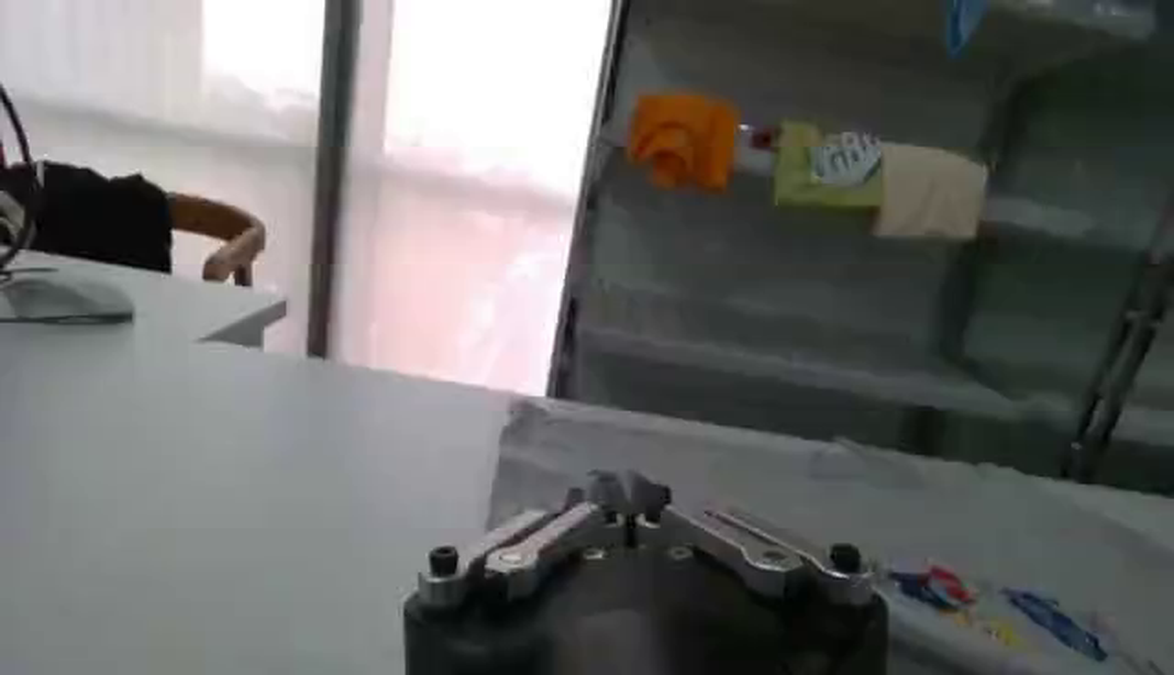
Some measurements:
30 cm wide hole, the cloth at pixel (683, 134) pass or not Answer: yes
